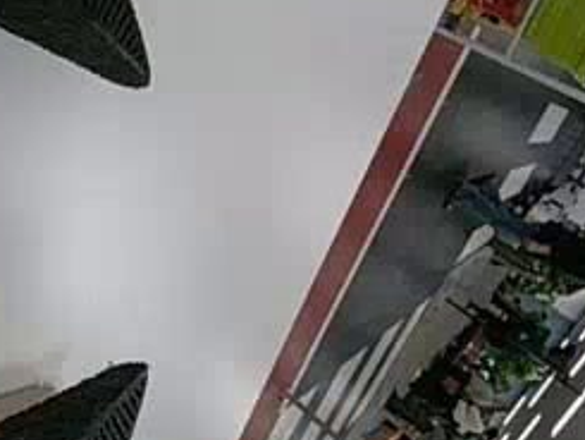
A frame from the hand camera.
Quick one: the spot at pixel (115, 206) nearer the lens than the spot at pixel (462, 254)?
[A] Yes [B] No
A
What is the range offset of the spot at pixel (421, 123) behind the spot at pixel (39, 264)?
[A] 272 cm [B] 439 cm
A
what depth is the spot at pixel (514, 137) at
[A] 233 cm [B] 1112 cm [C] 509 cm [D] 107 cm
C
